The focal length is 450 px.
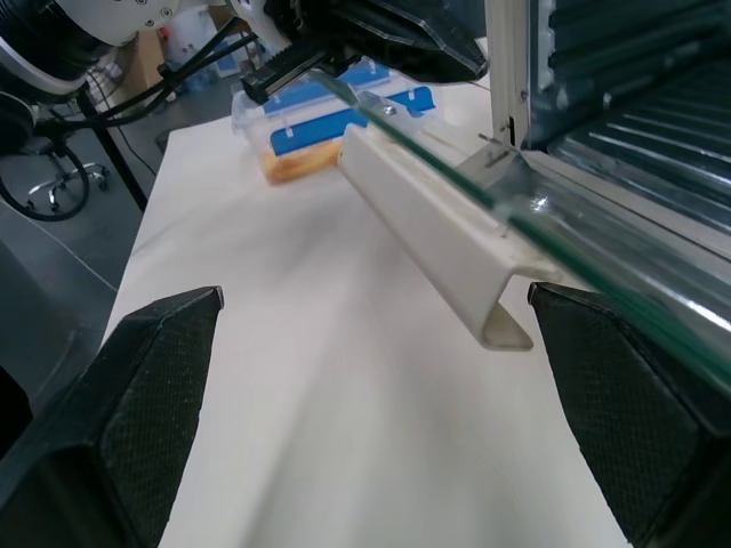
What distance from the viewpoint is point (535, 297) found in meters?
0.100

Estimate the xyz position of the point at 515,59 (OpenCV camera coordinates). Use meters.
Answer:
(0.094, -0.126, 0.265)

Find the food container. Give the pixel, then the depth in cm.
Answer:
[314, 120], 38.4 cm

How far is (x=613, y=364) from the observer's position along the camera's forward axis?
7.1 cm

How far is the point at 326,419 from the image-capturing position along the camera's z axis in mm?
207

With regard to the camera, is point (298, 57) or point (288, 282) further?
point (288, 282)

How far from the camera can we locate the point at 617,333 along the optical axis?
2.75 inches

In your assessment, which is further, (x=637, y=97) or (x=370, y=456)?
(x=637, y=97)

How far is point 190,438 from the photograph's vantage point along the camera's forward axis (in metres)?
0.080

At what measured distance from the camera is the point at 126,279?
1.100 ft

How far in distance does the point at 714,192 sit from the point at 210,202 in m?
0.370

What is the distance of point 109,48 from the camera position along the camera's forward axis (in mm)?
261

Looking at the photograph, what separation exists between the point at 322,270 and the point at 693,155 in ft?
0.714

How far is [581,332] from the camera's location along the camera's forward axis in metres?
0.080

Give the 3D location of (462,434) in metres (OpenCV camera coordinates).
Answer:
(0.041, 0.065, 0.179)

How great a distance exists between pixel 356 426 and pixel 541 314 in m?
0.126

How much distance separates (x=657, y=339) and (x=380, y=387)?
156mm

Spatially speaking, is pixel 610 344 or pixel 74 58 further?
pixel 74 58

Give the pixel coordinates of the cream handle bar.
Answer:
(428, 234)
